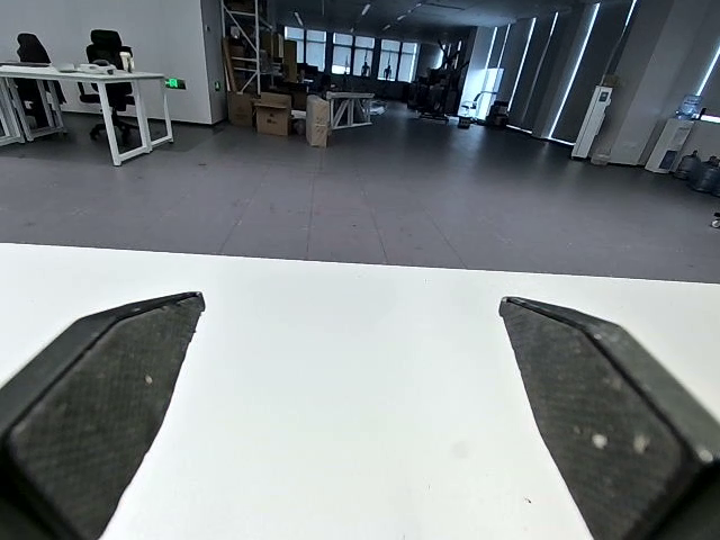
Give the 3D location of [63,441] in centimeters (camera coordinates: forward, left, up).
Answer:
(5.1, 4.5, -2.3)

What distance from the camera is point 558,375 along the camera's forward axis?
0.072 m

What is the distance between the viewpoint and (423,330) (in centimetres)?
32.5

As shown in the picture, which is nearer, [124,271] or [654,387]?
[654,387]

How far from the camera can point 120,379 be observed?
6.5 centimetres

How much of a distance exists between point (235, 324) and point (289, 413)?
0.358 ft

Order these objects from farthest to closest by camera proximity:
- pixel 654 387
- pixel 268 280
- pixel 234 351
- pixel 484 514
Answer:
pixel 268 280 → pixel 234 351 → pixel 484 514 → pixel 654 387

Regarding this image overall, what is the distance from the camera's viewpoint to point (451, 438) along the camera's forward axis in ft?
0.749

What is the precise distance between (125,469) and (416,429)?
7.76 inches

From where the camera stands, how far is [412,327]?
1.070ft

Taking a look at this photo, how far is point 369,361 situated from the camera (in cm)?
28.3

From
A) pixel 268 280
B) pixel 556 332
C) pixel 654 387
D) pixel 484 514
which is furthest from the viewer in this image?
pixel 268 280

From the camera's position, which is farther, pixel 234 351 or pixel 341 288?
pixel 341 288

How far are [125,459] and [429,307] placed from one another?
315 mm

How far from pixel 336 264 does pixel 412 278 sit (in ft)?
0.302

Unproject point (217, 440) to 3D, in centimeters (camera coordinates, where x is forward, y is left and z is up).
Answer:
(21.1, 8.8, -9.4)

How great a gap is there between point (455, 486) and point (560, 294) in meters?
0.302

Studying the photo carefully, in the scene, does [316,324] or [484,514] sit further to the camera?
[316,324]

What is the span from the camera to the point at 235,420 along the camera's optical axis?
8.82 inches

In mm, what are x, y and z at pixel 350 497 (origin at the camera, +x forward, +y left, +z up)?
(190, 5, -117)

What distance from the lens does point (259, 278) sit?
0.370 m

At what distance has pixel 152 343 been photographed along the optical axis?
0.076m

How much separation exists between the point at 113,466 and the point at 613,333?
0.308 feet
